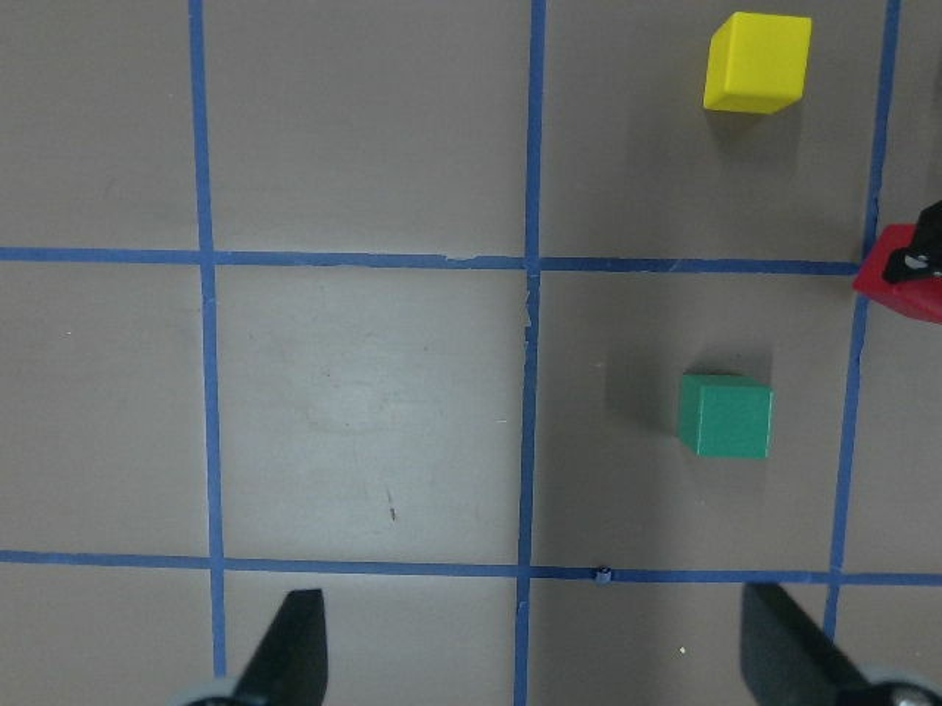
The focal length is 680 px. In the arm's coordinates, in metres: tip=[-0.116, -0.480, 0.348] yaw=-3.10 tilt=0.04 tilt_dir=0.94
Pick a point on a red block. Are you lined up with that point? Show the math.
Red block: at (917, 300)
Going straight down, the gripper lands at: (503, 367)
Gap right in the picture ≈ 0.257 m
Gap up in the picture ≈ 0.051 m
Picture right, in the arm's axes = (cos(yaw), sin(yaw)) = (cos(-3.10), sin(-3.10)) = (-0.999, -0.042)
Picture up, in the arm's axes = (-sin(yaw), cos(yaw)) = (0.042, -0.999)
Move = gap right × picture right + gap up × picture up = 0.257 × (-0.999, -0.042) + 0.051 × (0.042, -0.999) = (-0.255, -0.062) m
Goal = tip + move = (-0.116, -0.480) + (-0.255, -0.062) = (-0.371, -0.542) m
Distance to move = √((-0.255)² + (-0.062)²) = 0.262 m
Lined up (within 0.02 m)? 0.262 ≥ 0.02, so no
